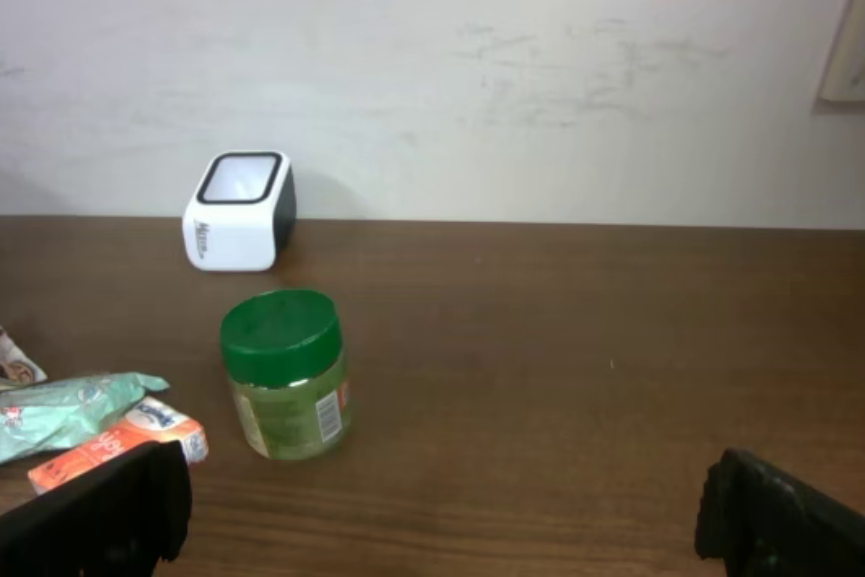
Operator: What left-right shift would put the TCP in line with the jar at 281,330 in mm? Digits only. Positive means right.
Robot: -86
Operator: how far forward must the claw go to be level with the jar
In mm, please. Digits only.
Robot: 180
Operator: How far ahead along the tool axis is the barcode at 328,406 from the TCP in mm? Digits only.
Robot: 174
Operator: left or right to line up w/ the barcode at 328,406?
Robot: left
